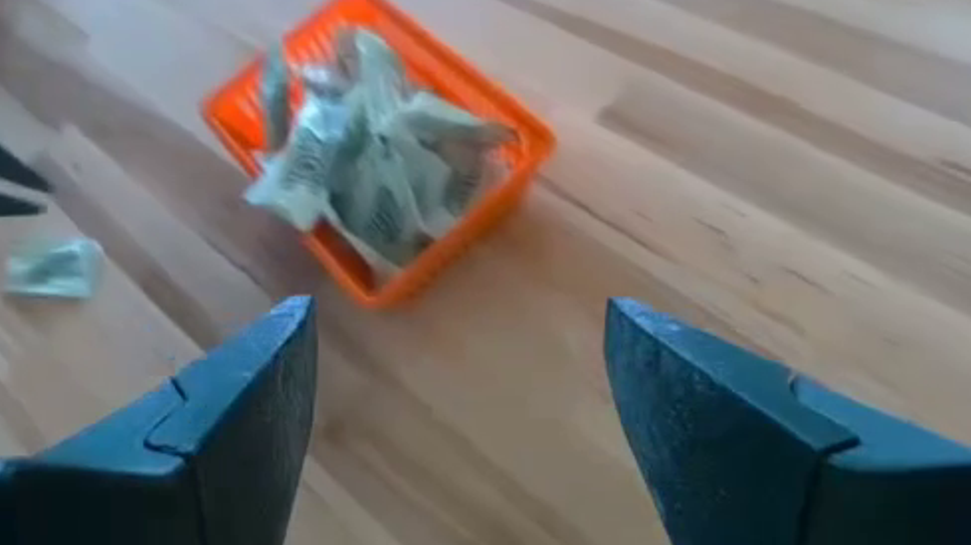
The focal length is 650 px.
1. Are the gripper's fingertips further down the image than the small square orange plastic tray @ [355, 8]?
yes
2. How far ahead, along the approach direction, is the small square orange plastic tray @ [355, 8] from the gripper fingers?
approx. 274 millimetres
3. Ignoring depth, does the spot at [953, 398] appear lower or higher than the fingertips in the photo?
lower
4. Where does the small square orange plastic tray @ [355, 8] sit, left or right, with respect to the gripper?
left
